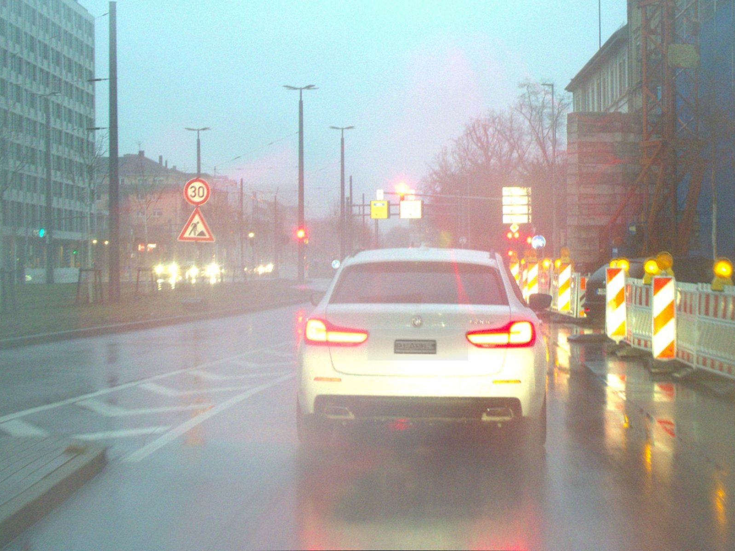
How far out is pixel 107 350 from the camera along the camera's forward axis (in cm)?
3359

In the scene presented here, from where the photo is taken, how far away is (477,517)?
33.7 ft

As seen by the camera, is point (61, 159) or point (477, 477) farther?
point (61, 159)

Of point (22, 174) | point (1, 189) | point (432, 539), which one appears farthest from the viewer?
point (22, 174)

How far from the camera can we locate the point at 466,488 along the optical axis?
10321mm

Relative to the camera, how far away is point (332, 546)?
10.4 m

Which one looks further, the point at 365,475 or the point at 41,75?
the point at 41,75

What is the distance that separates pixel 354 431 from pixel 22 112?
2759 centimetres

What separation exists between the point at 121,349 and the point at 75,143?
447cm

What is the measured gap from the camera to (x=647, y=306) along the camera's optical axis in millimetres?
23414

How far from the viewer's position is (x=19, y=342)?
22268mm

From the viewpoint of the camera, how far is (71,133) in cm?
3340

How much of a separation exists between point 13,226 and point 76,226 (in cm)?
365

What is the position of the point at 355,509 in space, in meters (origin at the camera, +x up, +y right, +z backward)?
(-1.53, -0.08, -10.36)

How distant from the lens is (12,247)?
119 feet

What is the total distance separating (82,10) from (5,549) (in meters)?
26.9

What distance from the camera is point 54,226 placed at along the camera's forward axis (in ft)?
110

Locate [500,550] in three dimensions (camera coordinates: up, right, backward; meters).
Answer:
(-1.78, 0.87, -10.26)

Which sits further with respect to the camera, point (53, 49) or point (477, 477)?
point (53, 49)

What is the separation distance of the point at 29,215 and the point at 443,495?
2435 centimetres

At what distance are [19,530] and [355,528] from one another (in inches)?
120

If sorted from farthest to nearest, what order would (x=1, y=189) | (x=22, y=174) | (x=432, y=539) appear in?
(x=22, y=174), (x=1, y=189), (x=432, y=539)

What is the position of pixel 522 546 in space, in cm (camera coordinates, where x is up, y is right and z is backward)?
(-176, 101, -1031)
